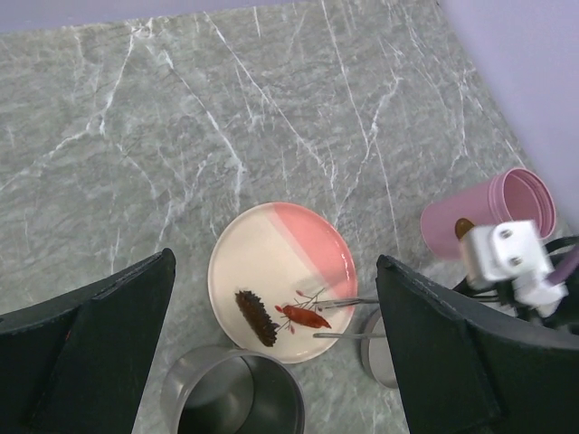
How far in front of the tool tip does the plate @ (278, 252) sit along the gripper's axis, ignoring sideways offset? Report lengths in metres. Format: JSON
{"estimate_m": 0.188}

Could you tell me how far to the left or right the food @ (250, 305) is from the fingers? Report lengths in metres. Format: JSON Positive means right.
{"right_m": -0.041}

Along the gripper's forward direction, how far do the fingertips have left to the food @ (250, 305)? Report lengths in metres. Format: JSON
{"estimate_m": 0.108}

